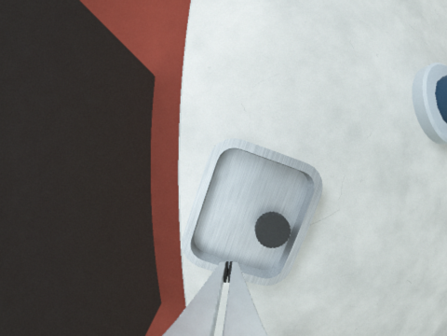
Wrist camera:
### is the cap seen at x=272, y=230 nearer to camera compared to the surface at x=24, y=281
yep

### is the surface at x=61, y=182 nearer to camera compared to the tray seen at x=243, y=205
nope

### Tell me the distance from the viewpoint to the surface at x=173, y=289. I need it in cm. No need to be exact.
92 centimeters

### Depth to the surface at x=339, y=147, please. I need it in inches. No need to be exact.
7 inches

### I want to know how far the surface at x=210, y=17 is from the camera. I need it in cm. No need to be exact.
18 centimeters

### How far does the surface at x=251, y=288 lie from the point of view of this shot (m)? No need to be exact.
0.19 meters

